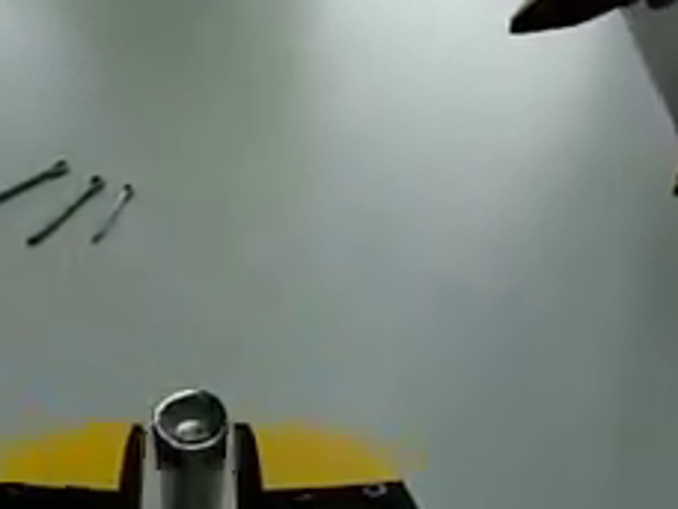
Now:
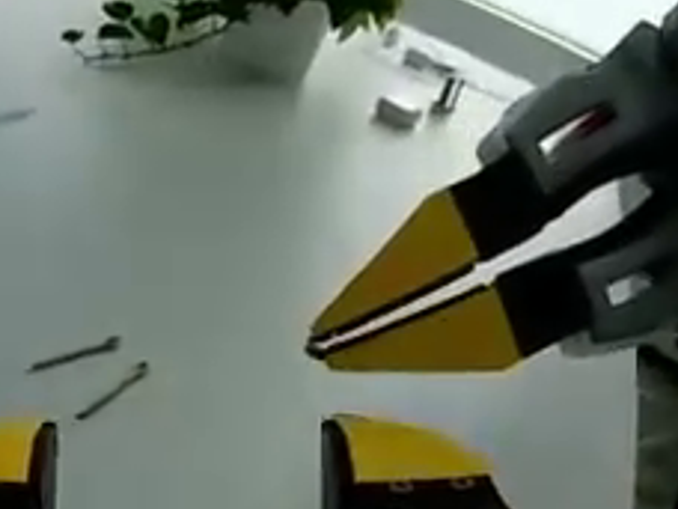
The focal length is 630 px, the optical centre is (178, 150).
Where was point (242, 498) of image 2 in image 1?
[242, 287]
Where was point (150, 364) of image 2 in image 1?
[111, 182]
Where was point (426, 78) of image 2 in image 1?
out of view
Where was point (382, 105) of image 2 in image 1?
out of view
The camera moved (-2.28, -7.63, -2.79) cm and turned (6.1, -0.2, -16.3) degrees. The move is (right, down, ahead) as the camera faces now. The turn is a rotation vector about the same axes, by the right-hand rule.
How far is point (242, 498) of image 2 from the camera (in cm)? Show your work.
Match in image 1: (242, 287)
Lens distortion: too large to triangulate
Estimated depth ≈ 25.1 cm
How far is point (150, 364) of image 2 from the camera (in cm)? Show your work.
Match in image 1: (111, 182)
Lens distortion: too large to triangulate
Estimated depth ≈ 31.8 cm
